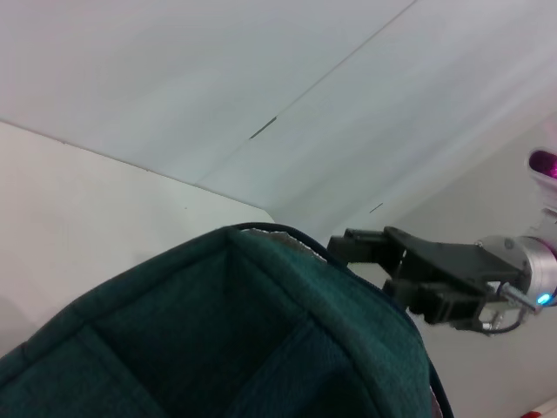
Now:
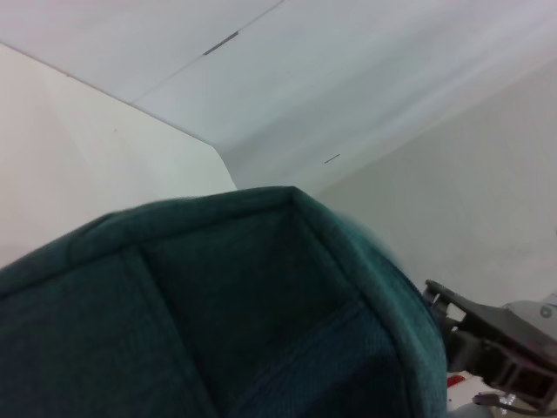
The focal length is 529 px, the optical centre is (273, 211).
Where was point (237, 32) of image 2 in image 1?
[274, 118]
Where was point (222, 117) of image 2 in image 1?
[270, 185]
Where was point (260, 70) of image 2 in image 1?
[298, 143]
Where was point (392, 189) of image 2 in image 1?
[440, 230]
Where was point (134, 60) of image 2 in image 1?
[196, 151]
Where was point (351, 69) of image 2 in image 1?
[378, 129]
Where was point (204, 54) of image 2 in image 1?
[250, 138]
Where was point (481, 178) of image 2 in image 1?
[528, 209]
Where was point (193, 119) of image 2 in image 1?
[246, 190]
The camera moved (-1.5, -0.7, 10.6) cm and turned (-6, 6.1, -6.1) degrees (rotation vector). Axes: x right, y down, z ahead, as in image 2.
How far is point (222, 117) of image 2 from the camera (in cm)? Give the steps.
In image 1: (270, 185)
Lens distortion: small
Without the rotation = (270, 185) rotated by (6, -6.1, 6.1) degrees = (219, 125)
Disparity in y = 125 − 117 = 8 px, too small to triangulate
Depth by eye ≈ 74.5 cm
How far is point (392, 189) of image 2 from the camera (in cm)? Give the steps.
In image 1: (440, 230)
Lens distortion: small
Without the rotation = (440, 230) rotated by (6, -6.1, 6.1) degrees = (380, 189)
Disparity in x = 380 − 392 = -12 px
Pixels from centre = 380 − 273 = 107 px
Depth = (focal length × move right − pixels from centre × move ahead) ÷ disparity = (529 × (-1.5) − 107 × 10.6) ÷ (-12) = (-793.5 − 1134.2) ÷ (-12) = -1927.7 ÷ (-12) = 160.6 cm
